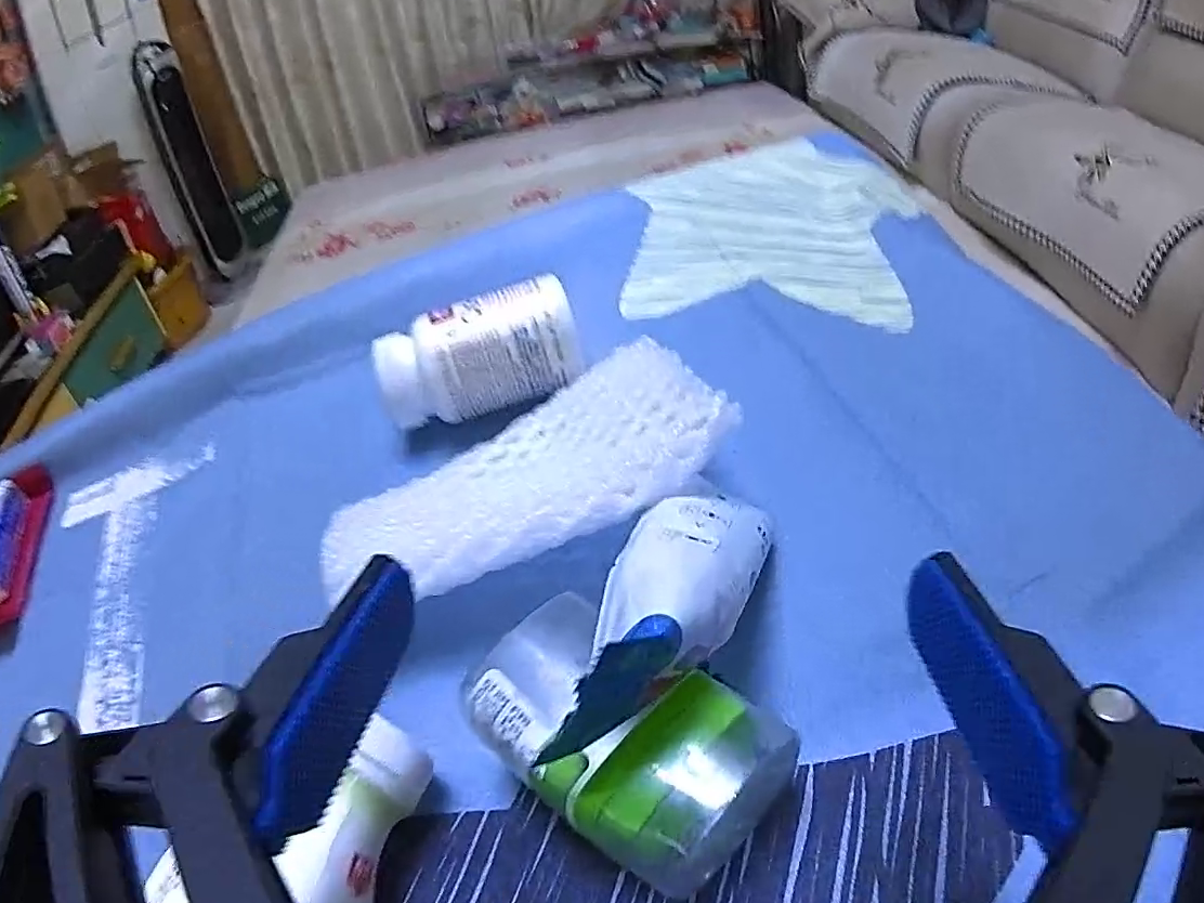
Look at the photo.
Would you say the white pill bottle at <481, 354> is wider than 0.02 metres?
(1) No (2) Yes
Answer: 2
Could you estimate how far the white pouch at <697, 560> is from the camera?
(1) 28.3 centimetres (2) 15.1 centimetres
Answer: 2
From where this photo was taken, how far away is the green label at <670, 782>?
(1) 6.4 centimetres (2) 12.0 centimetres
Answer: 2
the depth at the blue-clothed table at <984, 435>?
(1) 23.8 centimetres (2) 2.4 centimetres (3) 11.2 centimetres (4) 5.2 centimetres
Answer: 1
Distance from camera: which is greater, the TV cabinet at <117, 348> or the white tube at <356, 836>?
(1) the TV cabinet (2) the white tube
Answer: 1
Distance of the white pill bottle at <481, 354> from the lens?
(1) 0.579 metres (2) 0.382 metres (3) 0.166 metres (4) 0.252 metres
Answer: 4
